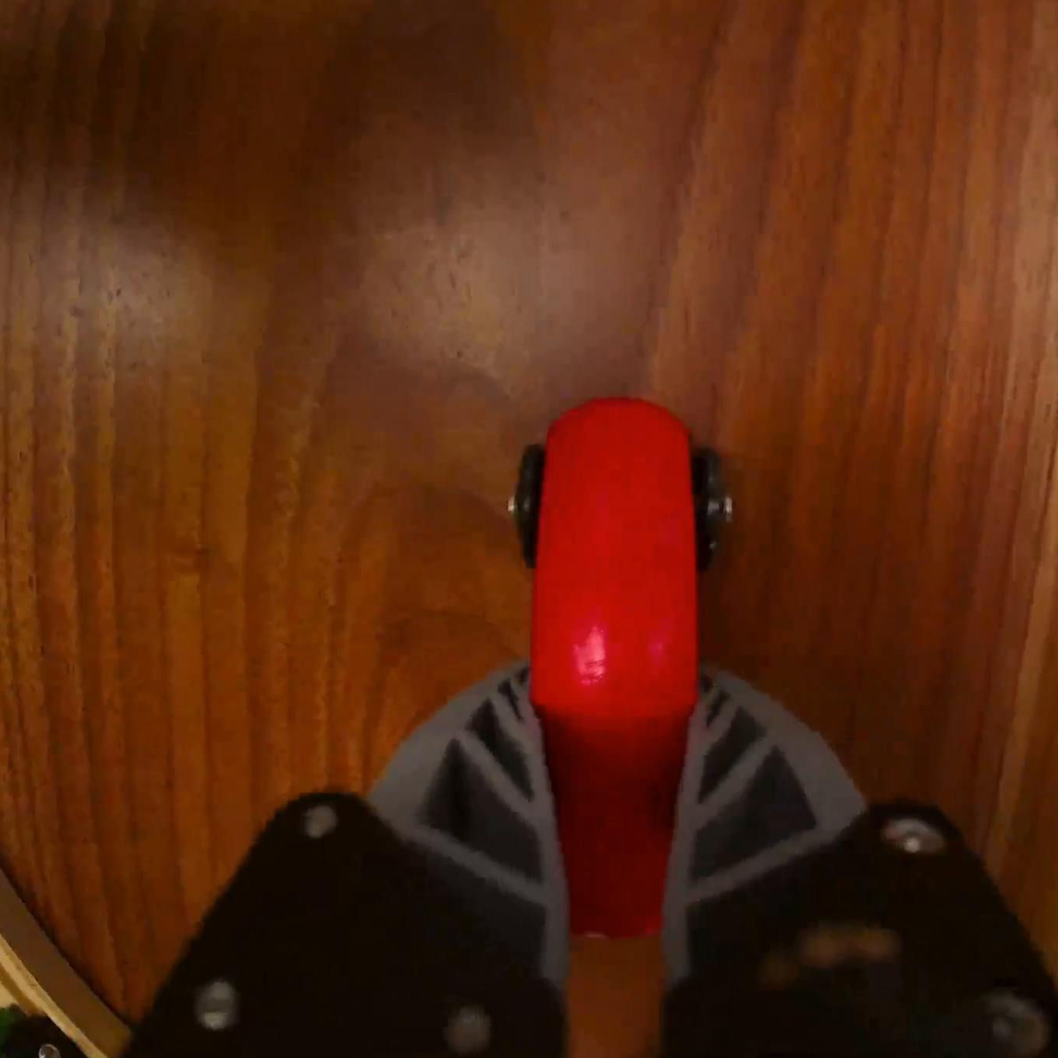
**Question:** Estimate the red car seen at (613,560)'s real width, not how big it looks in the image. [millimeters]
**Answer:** 22 millimeters wide.

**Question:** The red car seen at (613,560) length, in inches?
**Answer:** That's around 3.2 inches.

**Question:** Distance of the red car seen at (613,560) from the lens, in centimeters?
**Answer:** That's 10.1 centimeters.

